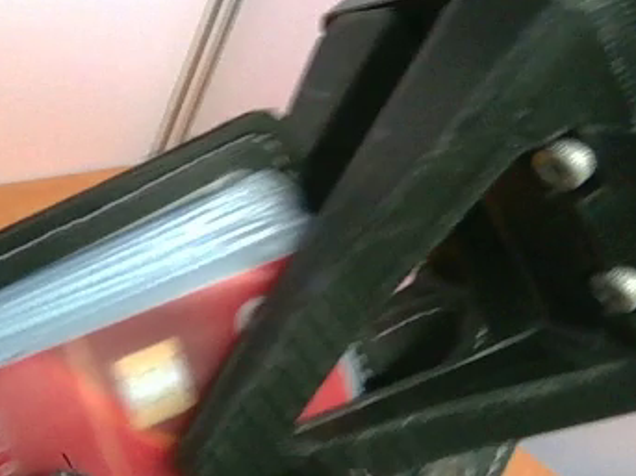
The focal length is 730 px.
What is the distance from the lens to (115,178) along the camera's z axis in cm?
9.9

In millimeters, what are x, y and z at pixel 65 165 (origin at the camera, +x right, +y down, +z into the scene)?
(-291, -84, 809)

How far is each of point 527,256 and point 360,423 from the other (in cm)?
3.6

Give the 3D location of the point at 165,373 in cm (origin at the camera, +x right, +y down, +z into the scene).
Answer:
(-2.0, 1.8, 9.5)

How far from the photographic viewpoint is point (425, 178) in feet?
0.309

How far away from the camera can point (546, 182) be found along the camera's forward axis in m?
0.101

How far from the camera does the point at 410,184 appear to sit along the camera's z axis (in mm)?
94

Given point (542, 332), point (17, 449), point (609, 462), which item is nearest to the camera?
point (17, 449)

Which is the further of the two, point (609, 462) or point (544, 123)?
point (609, 462)

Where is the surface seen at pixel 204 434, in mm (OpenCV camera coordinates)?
(-15, 26, 94)

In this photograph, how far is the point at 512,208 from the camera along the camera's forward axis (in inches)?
4.33

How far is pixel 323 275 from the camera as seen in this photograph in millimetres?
95

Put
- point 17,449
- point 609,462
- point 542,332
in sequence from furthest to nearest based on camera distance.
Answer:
point 609,462 → point 542,332 → point 17,449

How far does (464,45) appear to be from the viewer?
9.8 cm

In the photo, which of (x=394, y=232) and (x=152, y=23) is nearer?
(x=394, y=232)

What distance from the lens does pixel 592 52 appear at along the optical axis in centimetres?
9.2

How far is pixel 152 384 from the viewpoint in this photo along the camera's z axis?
0.094m

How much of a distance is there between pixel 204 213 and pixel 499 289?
5.2cm

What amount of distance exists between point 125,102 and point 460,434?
79.6 centimetres

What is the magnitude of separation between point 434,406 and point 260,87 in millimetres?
806

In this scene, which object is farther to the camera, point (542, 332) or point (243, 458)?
point (542, 332)

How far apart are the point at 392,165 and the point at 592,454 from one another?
0.773 metres

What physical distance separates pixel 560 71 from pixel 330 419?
55 mm
